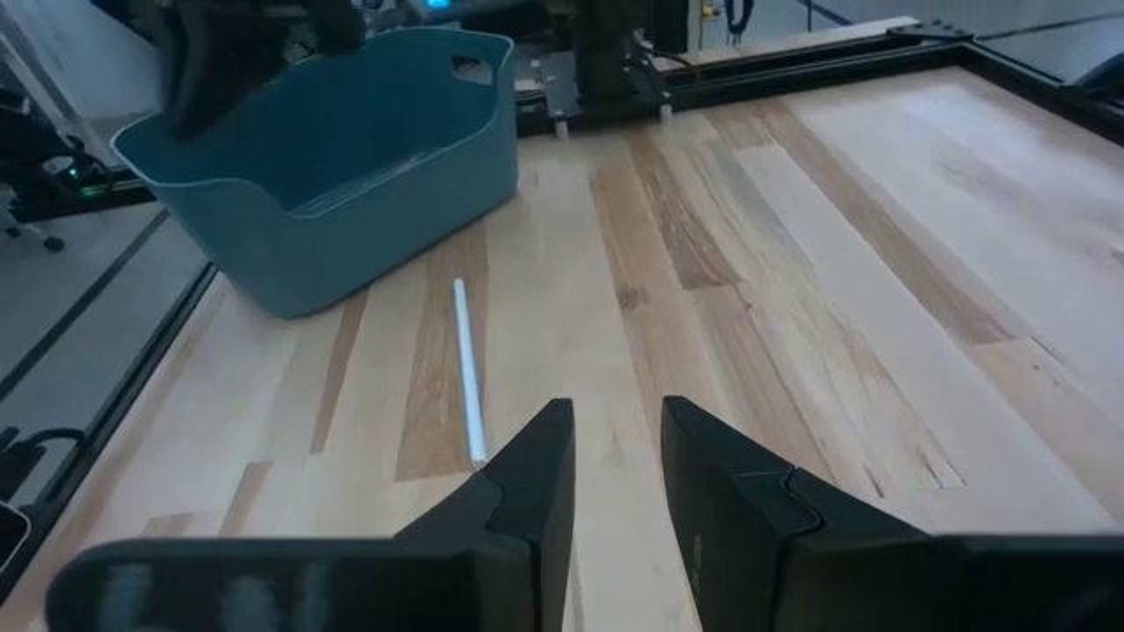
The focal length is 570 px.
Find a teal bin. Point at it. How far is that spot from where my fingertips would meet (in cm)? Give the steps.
Where the fingertips would meet: pixel (619, 416), depth ≈ 10.9 cm
Teal bin: pixel (357, 160), depth ≈ 54.6 cm
Forward = object depth − fingertip depth = 54.6 − 10.9 = 43.7 cm
Right of the fingertips ≈ -20.9 cm
Down from the fingertips ≈ -17.1 cm
Total distance = √(forward² + right² + down²) = √(43.7² + (-20.9)² + (-17.1)²) = 51.4 cm
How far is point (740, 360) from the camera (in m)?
0.325
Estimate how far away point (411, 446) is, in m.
0.310
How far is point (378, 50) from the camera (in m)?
0.512
